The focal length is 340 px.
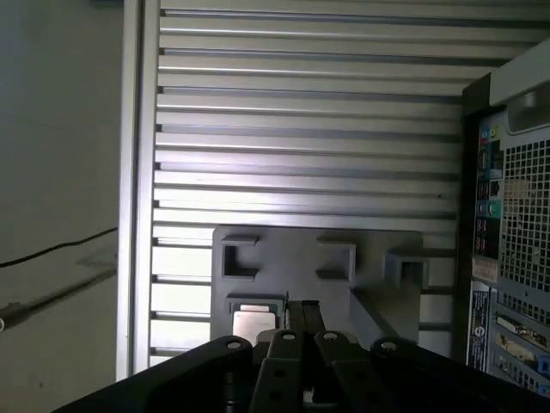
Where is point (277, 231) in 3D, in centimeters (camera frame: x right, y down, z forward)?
(0.1, 2.2, 35.2)

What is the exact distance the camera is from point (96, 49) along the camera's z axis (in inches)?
46.47

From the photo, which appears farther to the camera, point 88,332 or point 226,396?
point 88,332

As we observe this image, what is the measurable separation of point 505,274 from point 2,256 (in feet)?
4.930

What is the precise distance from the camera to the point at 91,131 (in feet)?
3.902

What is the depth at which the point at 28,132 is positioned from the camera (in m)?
1.194

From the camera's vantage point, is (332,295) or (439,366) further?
(332,295)

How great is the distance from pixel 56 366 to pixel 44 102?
3.115ft

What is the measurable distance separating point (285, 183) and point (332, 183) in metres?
0.048

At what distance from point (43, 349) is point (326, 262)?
1330mm

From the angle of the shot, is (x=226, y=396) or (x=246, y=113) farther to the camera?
(x=246, y=113)

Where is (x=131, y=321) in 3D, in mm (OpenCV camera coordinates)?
(-156, 120, 365)

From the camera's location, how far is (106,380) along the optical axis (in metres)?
1.225

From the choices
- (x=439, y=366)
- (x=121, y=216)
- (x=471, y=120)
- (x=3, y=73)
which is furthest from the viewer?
(x=3, y=73)

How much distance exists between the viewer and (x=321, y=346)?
0.109 metres

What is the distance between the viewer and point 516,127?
0.278 m

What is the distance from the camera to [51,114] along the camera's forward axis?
1.191m

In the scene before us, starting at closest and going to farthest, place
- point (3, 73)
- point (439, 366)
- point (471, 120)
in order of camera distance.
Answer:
point (439, 366)
point (471, 120)
point (3, 73)

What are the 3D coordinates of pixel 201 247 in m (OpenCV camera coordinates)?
(-0.079, 0.039, 0.360)

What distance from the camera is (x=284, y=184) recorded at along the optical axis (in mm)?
355

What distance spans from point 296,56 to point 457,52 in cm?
16.6

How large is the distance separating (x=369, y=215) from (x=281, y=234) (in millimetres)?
94

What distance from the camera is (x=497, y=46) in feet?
1.128
